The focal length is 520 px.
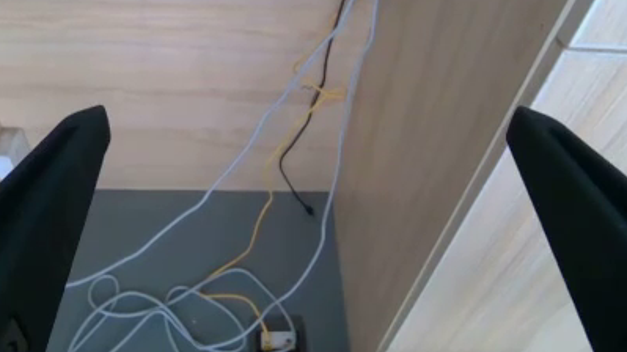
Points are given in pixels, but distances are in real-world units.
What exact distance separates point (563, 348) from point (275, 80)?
0.641 m

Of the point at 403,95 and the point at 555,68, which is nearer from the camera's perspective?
the point at 555,68

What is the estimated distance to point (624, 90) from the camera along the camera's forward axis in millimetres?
446

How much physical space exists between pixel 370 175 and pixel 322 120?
0.667ft

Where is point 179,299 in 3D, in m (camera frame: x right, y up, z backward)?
(-0.269, -0.249, -1.065)

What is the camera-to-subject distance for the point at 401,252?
758mm

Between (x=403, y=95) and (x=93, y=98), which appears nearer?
(x=403, y=95)

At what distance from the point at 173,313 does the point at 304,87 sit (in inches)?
20.16

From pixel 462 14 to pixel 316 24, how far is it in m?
0.384

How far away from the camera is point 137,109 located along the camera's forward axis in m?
1.020

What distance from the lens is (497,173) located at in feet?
1.700

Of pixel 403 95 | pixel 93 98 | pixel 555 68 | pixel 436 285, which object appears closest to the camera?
pixel 555 68

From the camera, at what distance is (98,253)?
1.094 m

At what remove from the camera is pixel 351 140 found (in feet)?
3.461

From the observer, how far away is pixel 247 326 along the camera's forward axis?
1.054m

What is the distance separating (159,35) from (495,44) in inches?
23.79

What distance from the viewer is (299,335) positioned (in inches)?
41.60

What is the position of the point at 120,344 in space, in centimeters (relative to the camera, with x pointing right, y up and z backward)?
(-36.9, -32.2, -100.6)

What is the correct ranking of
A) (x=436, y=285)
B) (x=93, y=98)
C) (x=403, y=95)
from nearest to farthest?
(x=436, y=285)
(x=403, y=95)
(x=93, y=98)

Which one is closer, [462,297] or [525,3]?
[525,3]

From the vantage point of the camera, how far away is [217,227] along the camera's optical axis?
3.799ft

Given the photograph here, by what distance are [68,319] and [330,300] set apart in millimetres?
522

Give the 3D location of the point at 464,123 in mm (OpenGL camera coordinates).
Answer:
(155, 54, -561)
